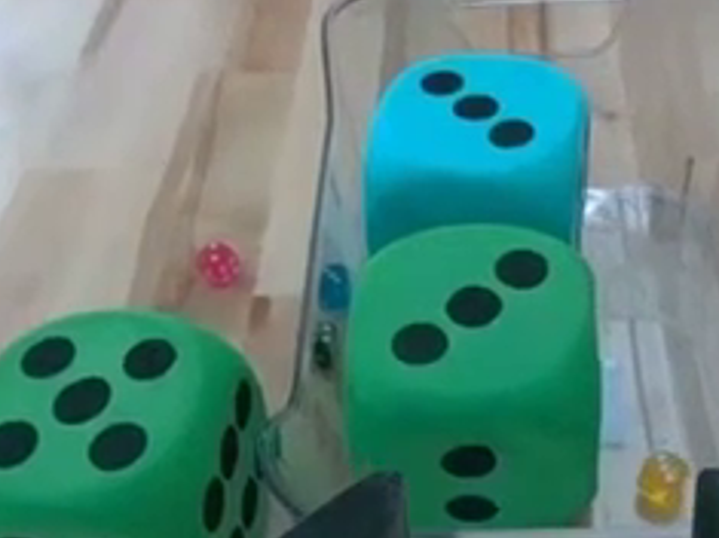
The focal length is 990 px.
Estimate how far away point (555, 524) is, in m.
0.326
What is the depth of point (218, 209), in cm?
47.1
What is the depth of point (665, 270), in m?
0.428
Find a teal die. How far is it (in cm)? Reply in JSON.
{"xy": [475, 154], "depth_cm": 35.6}
